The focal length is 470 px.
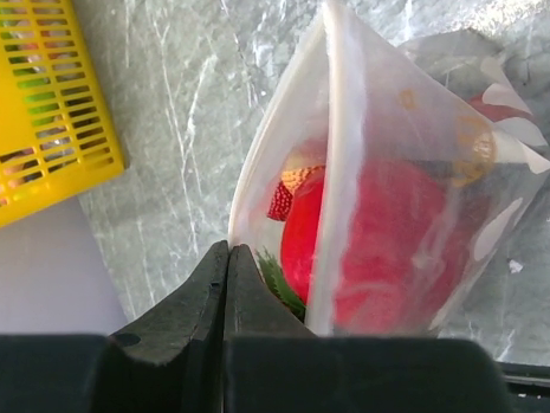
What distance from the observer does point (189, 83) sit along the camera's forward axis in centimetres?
48.6

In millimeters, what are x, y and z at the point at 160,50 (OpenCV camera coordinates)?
(-127, -172, 502)

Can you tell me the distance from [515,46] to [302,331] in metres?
0.263

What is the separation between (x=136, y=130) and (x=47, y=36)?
0.160 meters

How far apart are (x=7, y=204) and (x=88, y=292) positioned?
343mm

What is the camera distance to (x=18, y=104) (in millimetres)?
528

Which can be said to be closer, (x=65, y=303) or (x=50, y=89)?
(x=50, y=89)

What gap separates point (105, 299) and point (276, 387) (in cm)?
87.0

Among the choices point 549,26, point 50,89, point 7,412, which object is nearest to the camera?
point 7,412

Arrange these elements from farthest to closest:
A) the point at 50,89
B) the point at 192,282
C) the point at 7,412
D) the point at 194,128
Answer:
the point at 50,89
the point at 194,128
the point at 192,282
the point at 7,412

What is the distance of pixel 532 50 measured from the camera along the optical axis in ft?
0.884

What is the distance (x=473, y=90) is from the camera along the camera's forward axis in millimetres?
287

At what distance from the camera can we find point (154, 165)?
58.5 cm

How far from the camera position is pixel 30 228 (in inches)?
30.37

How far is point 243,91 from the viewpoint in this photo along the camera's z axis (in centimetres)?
43.7

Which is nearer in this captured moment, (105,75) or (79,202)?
(105,75)

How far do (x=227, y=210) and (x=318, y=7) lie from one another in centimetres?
23.9

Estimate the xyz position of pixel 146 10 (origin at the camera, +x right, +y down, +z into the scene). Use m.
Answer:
(-0.142, -0.216, 0.498)

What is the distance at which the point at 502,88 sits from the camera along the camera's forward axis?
28.2 cm

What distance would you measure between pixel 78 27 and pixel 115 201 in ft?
0.828

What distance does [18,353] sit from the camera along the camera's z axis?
0.033m

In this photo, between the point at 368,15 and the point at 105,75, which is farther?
the point at 105,75

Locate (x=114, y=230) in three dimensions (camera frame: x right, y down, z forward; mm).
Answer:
(-259, 38, 734)
